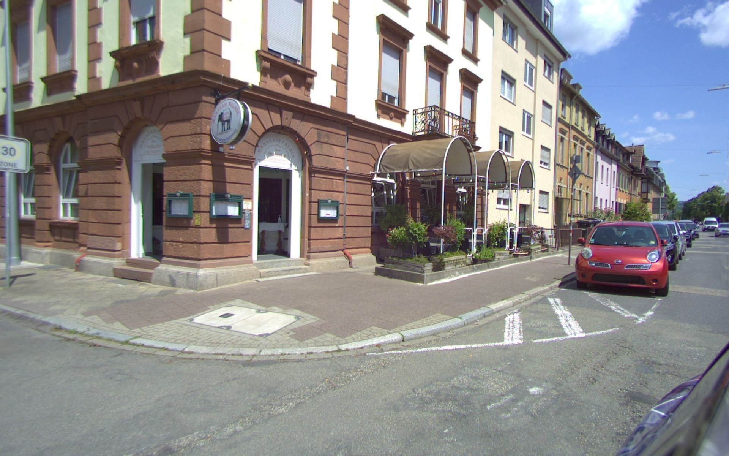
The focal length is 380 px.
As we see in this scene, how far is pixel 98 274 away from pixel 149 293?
9.16ft

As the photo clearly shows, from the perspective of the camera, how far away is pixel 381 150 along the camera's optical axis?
1186 cm

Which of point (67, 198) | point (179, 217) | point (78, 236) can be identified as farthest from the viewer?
point (67, 198)

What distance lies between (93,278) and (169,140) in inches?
141

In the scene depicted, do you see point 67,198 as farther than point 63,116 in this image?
Yes

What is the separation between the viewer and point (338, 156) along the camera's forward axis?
10.4 meters

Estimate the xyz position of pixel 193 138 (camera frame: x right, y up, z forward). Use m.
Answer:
(-3.38, 1.67, 7.66)

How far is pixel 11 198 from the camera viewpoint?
11804mm

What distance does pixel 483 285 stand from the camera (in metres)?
8.38

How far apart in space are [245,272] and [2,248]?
9.24 m

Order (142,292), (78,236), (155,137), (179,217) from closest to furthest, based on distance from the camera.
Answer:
1. (142,292)
2. (179,217)
3. (155,137)
4. (78,236)

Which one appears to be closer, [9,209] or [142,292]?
[142,292]

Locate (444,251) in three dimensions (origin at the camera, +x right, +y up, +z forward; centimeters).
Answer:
(223, -71, 988)

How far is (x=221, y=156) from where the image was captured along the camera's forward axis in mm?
7889

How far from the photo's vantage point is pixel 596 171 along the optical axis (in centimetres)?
3325

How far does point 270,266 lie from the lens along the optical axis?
899 centimetres

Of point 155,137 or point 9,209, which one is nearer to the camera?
point 155,137

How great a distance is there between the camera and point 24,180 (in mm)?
12030

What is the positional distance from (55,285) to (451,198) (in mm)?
12673

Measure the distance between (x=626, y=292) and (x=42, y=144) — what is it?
600 inches

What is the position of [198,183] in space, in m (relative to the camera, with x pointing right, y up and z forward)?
(-3.25, 0.77, 7.62)

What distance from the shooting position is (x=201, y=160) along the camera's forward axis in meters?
7.63

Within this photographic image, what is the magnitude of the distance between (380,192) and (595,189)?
94.8ft
